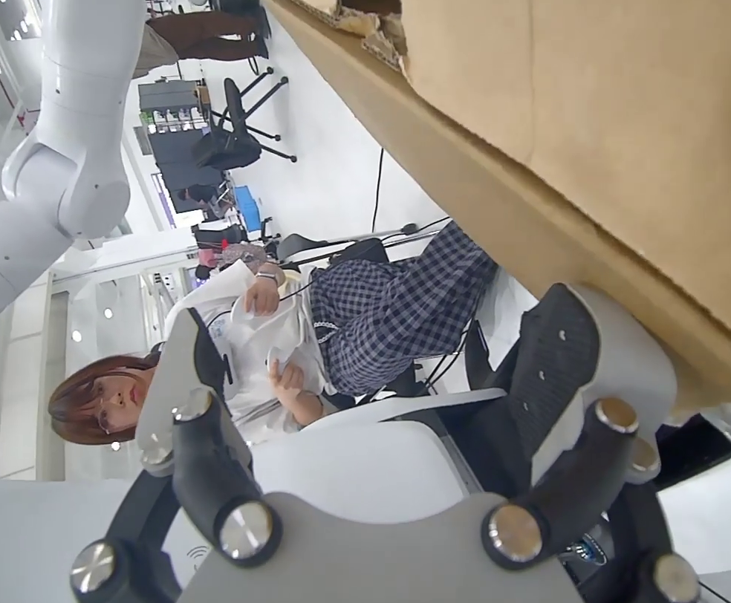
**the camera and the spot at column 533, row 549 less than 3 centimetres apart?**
no

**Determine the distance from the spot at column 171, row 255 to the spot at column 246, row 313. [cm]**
Best guess: 454.8 centimetres.

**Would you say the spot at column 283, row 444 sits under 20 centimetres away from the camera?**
no

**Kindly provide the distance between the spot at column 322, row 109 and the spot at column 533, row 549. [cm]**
Approximately 256.4 centimetres.

